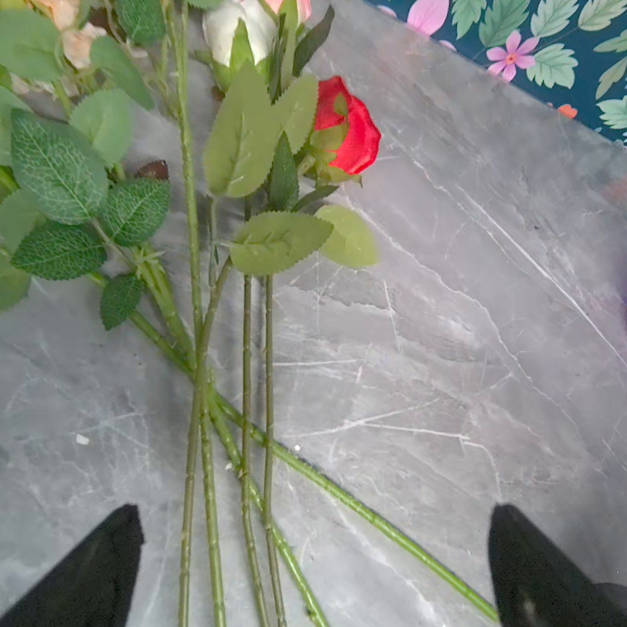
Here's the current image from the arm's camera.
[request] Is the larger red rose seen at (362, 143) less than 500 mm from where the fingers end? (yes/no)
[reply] yes
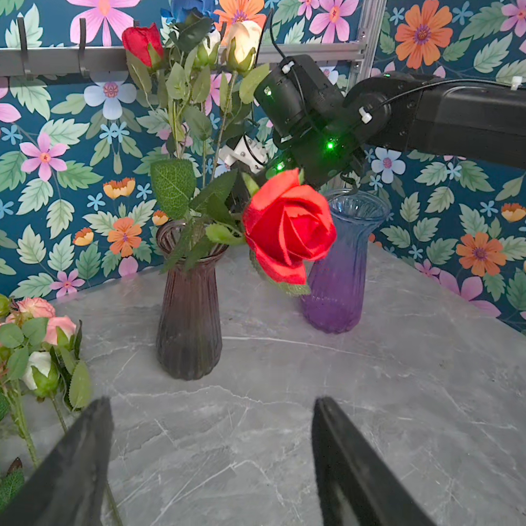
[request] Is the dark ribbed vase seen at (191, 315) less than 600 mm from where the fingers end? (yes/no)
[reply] yes
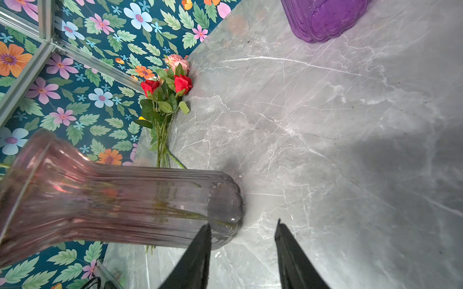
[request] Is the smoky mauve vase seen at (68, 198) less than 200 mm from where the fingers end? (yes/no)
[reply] yes
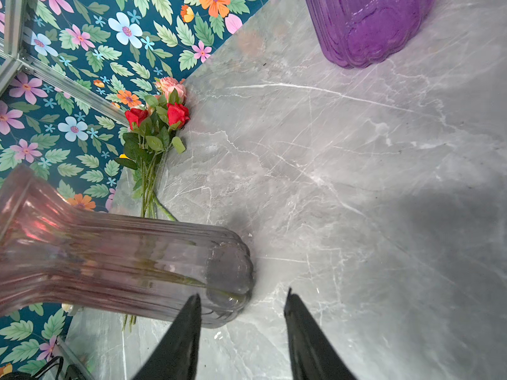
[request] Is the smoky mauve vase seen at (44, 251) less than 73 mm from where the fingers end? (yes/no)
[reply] no
